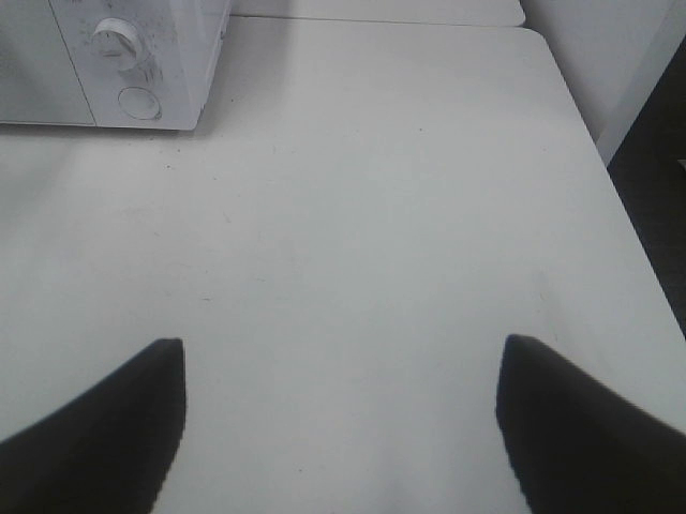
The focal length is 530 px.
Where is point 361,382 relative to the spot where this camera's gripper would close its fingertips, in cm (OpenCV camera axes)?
(1.3, 6.9, 24.6)

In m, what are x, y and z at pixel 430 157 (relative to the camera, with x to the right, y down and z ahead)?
(0.085, -0.076, 0.522)

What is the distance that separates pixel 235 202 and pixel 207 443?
0.209 meters

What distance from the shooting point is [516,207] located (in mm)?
482

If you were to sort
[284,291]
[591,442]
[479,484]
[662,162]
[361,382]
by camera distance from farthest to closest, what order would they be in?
[662,162] > [284,291] > [361,382] > [479,484] > [591,442]

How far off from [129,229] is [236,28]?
1.089 ft

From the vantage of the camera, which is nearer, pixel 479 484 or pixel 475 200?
pixel 479 484

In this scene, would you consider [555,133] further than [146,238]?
Yes

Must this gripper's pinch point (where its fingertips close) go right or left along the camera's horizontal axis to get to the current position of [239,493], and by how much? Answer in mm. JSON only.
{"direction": "left", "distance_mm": 62}

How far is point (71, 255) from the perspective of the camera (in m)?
0.430

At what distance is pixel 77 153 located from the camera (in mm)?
506

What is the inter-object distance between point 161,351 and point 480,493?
281 mm

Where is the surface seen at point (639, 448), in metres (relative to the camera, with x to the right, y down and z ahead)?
(0.041, 0.029, 0.075)

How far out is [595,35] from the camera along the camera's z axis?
23.12 inches

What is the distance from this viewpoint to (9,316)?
1.289 feet

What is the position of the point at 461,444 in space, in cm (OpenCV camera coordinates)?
(7.5, 13.3, 34.2)

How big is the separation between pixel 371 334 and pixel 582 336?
15.6 centimetres

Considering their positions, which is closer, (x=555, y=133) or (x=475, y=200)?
(x=475, y=200)

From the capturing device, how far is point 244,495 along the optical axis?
32.0 cm

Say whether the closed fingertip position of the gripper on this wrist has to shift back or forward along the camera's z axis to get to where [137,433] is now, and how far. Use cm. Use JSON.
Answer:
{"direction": "back", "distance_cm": 2.8}

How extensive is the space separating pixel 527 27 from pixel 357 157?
37.5cm

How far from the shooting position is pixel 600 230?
1.536ft

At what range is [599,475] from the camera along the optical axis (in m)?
0.081

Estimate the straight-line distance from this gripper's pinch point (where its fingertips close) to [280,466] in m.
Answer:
0.241

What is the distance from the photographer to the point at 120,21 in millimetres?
422

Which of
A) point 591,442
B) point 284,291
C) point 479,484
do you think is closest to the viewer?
point 591,442

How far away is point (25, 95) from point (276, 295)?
0.295 metres
